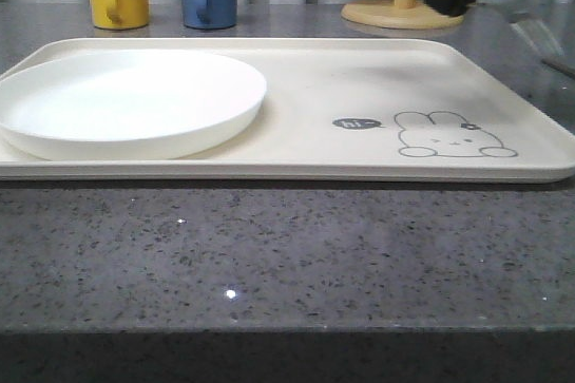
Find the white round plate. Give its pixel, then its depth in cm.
(36, 103), 37.8 cm
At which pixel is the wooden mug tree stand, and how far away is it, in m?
(405, 10), 0.665 m
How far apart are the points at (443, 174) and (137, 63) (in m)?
0.27
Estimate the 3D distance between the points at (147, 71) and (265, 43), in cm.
12.9
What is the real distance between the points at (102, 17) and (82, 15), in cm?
20.2
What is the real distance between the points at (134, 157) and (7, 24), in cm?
69.3
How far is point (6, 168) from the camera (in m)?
0.27
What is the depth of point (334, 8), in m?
0.78
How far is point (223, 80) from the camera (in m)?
0.41
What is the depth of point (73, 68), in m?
0.41
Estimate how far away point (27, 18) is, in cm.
85.1
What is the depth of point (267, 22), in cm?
84.3
